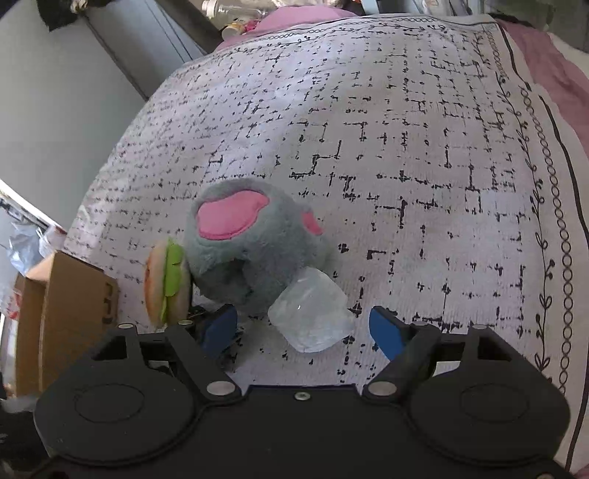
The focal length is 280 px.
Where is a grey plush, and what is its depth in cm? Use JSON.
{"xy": [246, 270], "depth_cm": 15.6}
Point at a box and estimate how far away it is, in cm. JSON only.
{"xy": [68, 300], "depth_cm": 19.9}
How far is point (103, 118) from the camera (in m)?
1.105
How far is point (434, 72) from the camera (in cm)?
25.5
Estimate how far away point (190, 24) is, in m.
0.555
